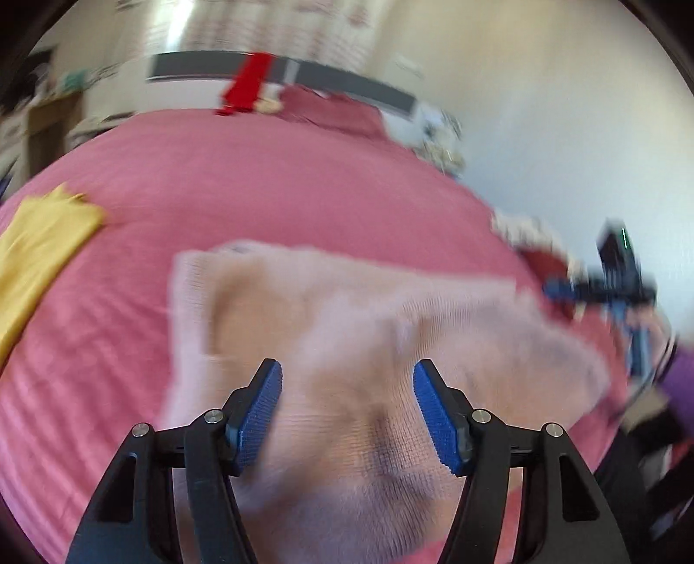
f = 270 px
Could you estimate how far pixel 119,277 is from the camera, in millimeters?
Maybe 171 mm.
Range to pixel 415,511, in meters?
0.113 m, roughly.
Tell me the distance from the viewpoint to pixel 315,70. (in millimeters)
The depth is 1250 mm.
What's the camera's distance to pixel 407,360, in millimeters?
192 mm, roughly.
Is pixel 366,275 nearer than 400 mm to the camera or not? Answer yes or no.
Yes
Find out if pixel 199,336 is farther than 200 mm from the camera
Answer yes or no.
No
